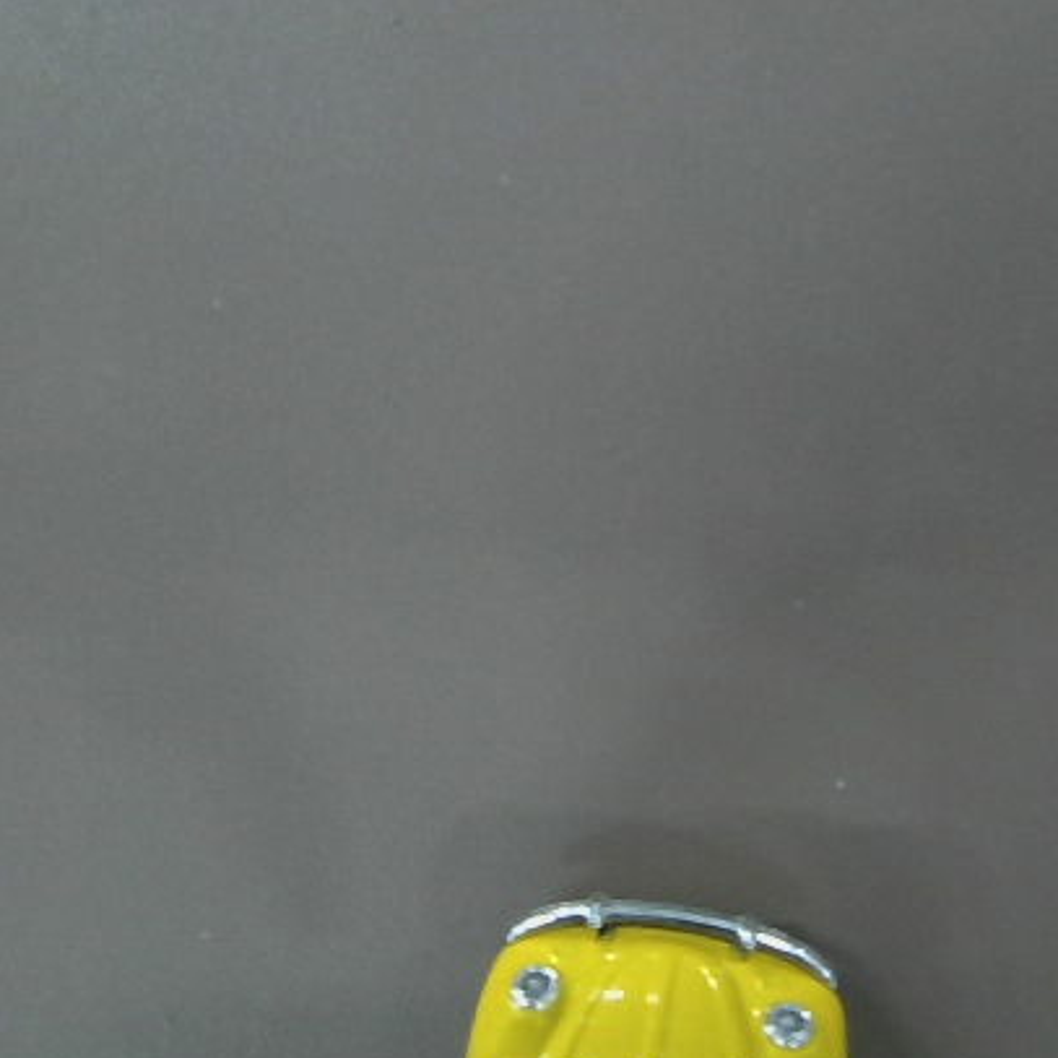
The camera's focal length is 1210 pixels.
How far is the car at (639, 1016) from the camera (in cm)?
15.2
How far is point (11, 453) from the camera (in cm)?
16.9
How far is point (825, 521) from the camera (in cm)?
15.8
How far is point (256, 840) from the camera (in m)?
0.17
